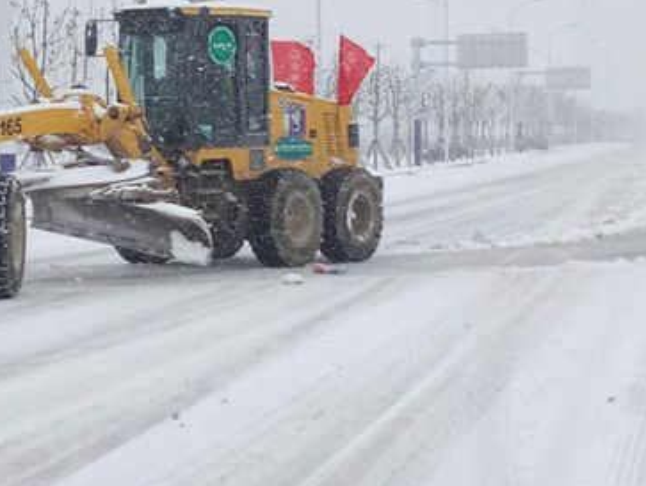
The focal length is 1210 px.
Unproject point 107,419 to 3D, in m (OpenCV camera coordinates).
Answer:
(-1.03, 0.84, 5.74)

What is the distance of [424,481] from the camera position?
15.6 ft

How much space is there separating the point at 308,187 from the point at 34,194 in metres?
3.17

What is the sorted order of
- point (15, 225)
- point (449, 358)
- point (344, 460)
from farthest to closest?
point (15, 225) > point (449, 358) > point (344, 460)

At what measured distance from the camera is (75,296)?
10.1m

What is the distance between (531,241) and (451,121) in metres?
59.7

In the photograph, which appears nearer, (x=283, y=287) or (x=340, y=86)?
(x=283, y=287)

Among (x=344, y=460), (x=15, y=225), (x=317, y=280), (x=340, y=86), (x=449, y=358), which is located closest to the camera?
(x=344, y=460)

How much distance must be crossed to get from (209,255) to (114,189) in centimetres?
120

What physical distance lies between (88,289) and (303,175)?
2.88 m

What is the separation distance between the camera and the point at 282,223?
40.2ft

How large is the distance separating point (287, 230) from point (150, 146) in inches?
67.8

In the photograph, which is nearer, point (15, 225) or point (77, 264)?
point (15, 225)

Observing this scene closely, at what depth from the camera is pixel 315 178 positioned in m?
13.6

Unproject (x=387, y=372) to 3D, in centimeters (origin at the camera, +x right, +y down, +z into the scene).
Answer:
(36, 74, 684)

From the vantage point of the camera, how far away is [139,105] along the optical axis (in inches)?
463

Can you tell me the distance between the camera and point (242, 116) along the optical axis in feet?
40.0

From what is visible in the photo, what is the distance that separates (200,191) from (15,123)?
231 centimetres

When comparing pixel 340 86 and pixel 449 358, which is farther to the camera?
pixel 340 86

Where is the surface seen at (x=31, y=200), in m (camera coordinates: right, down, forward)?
(-2.55, -0.37, 10.55)

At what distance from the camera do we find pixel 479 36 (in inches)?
2774

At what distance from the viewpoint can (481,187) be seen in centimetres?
3138

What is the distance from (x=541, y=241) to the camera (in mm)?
15135
